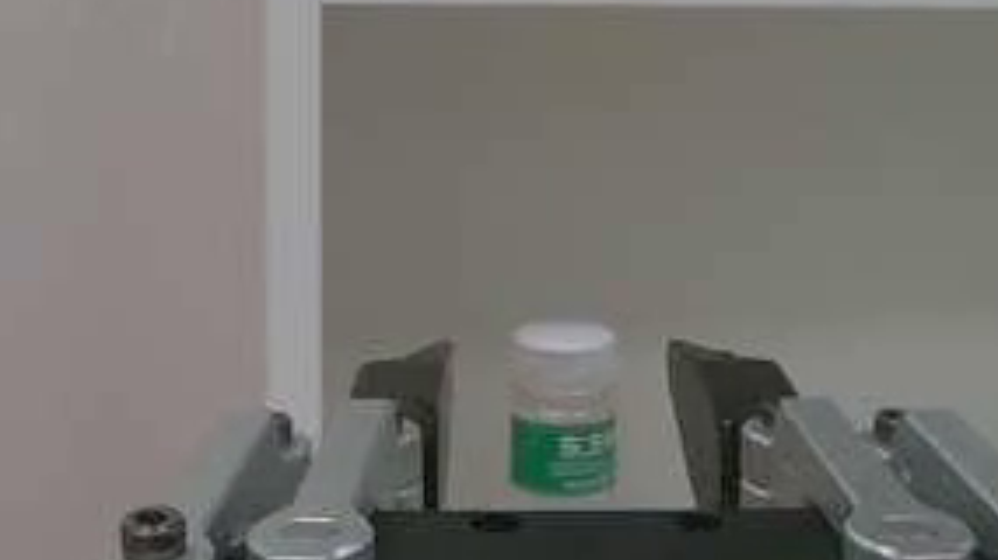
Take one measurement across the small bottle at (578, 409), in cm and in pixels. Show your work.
Physical size ≈ 3.8 cm
Edge pixels: (514, 408), (616, 411)
Size in pixels = √((616 - 514)² + (411 - 408)²) = 102 px
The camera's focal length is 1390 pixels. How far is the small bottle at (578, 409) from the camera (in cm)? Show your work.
Depth = focal length × physical size / size in pixels = 1390 × 3.8 / 102 = 51.8 cm
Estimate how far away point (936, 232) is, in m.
0.78
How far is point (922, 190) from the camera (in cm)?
77.8
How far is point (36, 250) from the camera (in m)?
0.69
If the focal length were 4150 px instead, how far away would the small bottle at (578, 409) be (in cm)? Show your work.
Depth = focal length × physical size / size in pixels = 4150 × 3.8 / 102 = 154.6 cm
